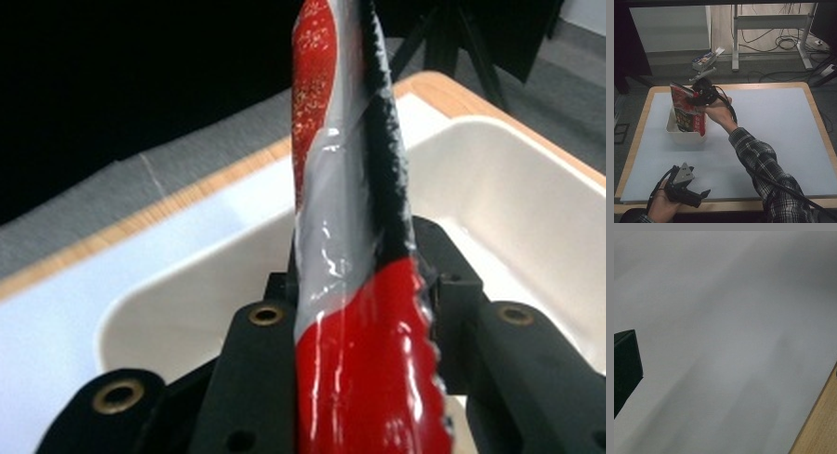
<question>checking depth order, the spot at (245, 29) or the spot at (519, 205) nearer the camera?
A. the spot at (519, 205)
B. the spot at (245, 29)</question>
<answer>A</answer>
<question>Tell me the distance from the camera to the bag at (355, 246).
A. 45 mm
B. 72 mm
C. 28 mm</question>
<answer>B</answer>
<question>Tell me how far into the scene the spot at (25, 226) sits, measured from the camera.
A. 2216 mm
B. 380 mm
C. 1231 mm
D. 684 mm</question>
<answer>C</answer>
<question>how far apart the spot at (245, 29) and the bag at (355, 246)
A. 2215 mm
B. 1244 mm</question>
<answer>B</answer>
<question>What's farther from the viewpoint: the spot at (160, 76) or the tub at (553, 227)?
A. the spot at (160, 76)
B. the tub at (553, 227)</question>
<answer>A</answer>
<question>distance camera the spot at (4, 86)
A. 1813 mm
B. 964 mm</question>
<answer>B</answer>
<question>Compute the norm of the vector from the tub at (553, 227) to the spot at (169, 303).
A. 210 mm
B. 99 mm
C. 47 mm
D. 22 mm</question>
<answer>A</answer>
